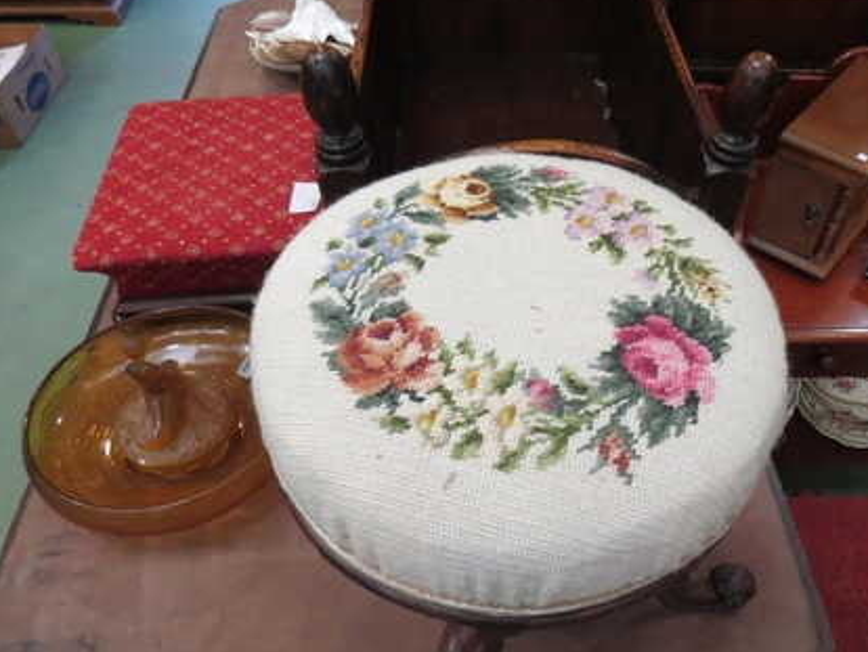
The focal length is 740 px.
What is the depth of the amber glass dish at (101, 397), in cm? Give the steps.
Edge pixels: (21, 450), (265, 450)
True span ≈ 32.0 cm
Apparent span = 265 − 21 = 244 px
Distance = focal length × true span / apparent span = 740 × 32.0 / 244 = 97.0 cm
